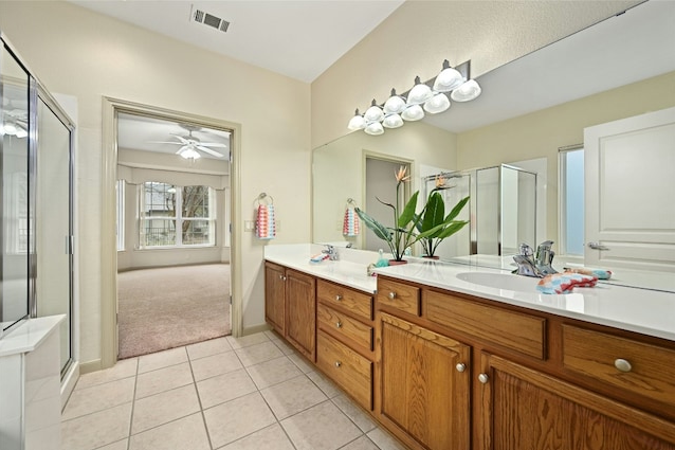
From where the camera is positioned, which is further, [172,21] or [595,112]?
[172,21]

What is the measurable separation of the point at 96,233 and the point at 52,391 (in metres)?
1.40

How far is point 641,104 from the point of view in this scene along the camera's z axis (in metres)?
1.08

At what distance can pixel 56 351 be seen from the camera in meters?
1.17

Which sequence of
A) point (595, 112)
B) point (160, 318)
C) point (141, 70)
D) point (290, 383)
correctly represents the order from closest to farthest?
point (595, 112), point (290, 383), point (141, 70), point (160, 318)

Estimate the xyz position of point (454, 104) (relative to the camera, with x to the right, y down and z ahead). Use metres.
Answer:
(0.74, -0.77, 1.74)

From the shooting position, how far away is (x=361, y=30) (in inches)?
91.7

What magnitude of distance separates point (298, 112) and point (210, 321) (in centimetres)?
260

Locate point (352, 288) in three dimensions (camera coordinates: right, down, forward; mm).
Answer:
(91, 380, 1632)

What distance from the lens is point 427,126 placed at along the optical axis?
190 centimetres

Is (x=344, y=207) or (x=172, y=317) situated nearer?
(x=344, y=207)

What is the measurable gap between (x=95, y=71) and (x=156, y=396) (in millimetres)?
2465

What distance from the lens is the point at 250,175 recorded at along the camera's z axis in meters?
2.80

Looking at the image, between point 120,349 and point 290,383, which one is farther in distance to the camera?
point 120,349

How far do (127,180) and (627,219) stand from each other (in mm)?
7738

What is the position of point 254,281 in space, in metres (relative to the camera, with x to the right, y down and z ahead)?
(-0.87, 0.59, 2.85)

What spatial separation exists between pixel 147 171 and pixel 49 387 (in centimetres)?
637

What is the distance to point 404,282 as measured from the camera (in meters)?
1.32

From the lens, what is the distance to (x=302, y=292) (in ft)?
7.10

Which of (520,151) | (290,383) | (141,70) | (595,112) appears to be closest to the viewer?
(595,112)

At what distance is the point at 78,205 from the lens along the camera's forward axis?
2083 mm

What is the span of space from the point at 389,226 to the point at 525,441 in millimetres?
1503

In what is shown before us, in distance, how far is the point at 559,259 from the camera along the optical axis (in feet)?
4.33
